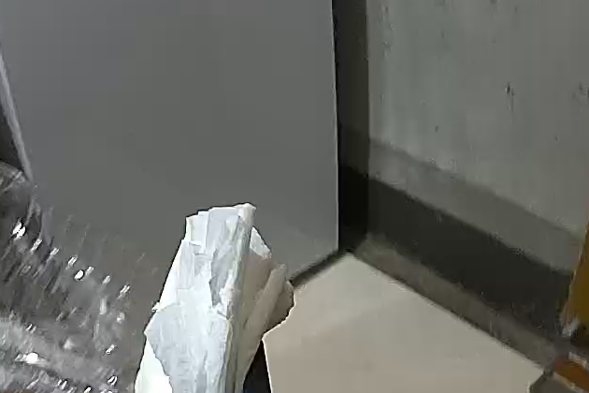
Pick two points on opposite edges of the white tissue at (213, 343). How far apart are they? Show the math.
Actual span ≈ 2.1 cm
Edges: (148, 325), (253, 354)
Span in the image = √((253 − 148)² + (354 − 325)²) = 109 px
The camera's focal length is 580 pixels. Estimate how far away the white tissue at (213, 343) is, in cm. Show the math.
Distance from the camera = focal length × actual span / span in the image = 580 × 2.1 / 109 = 11.2 cm
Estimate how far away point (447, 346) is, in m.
0.813
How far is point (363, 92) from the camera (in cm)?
93.5
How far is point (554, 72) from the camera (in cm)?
63.9
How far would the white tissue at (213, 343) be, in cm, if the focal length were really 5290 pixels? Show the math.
Distance from the camera = focal length × actual span / span in the image = 5290 × 2.1 / 109 = 101.9 cm
